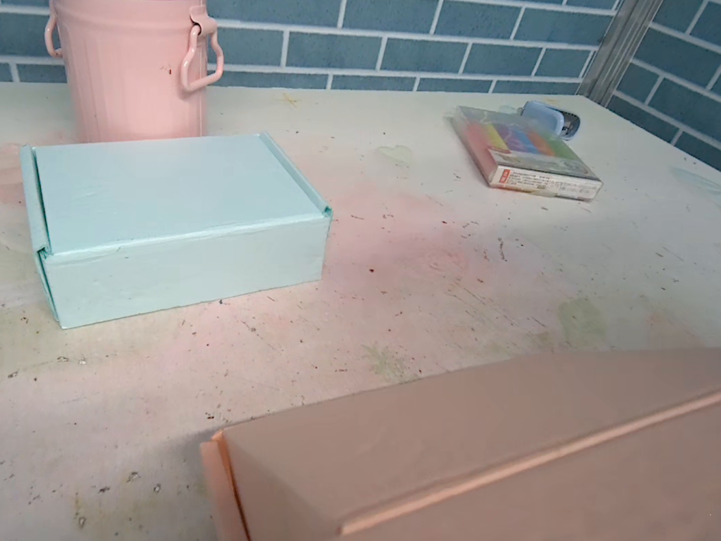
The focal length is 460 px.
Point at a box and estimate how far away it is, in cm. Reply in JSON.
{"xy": [181, 222], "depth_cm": 23.9}
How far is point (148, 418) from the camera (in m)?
0.206
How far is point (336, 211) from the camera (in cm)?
35.1
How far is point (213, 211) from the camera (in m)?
0.250
